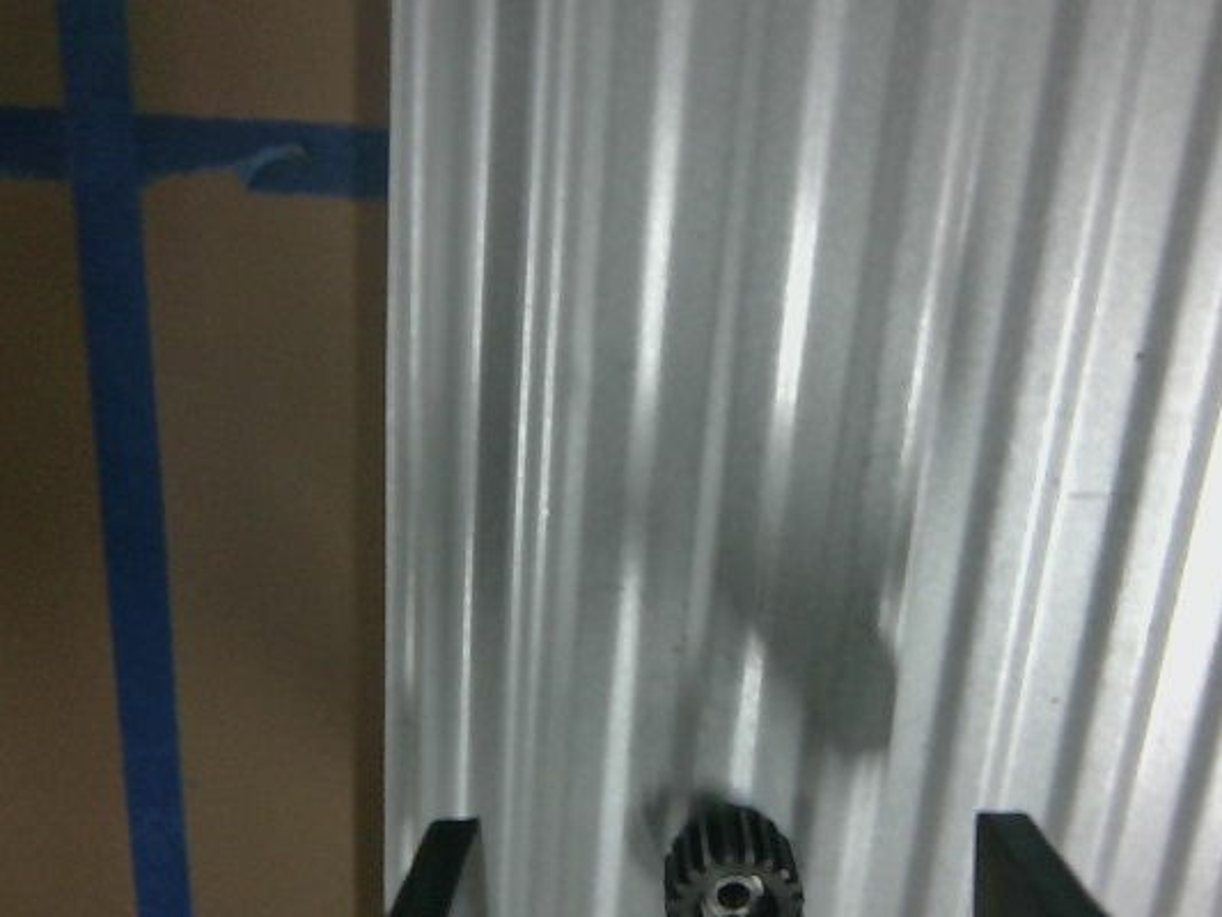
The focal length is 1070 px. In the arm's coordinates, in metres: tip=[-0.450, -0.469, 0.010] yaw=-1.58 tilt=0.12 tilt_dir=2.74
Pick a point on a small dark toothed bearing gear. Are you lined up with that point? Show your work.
Small dark toothed bearing gear: at (730, 879)
Spot straight below the gripper: (723, 829)
Error right in the image ≈ 0.001 m
Error up in the image ≈ -0.009 m
Image right, in the arm's axes = (cos(yaw), sin(yaw)) = (cos(-1.58), sin(-1.58)) = (-0.009, -1.000)
Image up, in the arm's axes = (-sin(yaw), cos(yaw)) = (1.000, -0.009)
Move = error right * image right + error up * image up = 0.001 * (-0.009, -1.000) + (-0.009) * (1.000, -0.009) = (-0.009, -0.001) m
New position = tip + move = (-0.450, -0.469) + (-0.009, -0.001) = (-0.459, -0.470) m
Length of the move = sqrt((-0.009)^2 + (-0.001)^2) = 0.009 m
Lined up (within 0.02 m)? 0.009 < 0.02, so yes
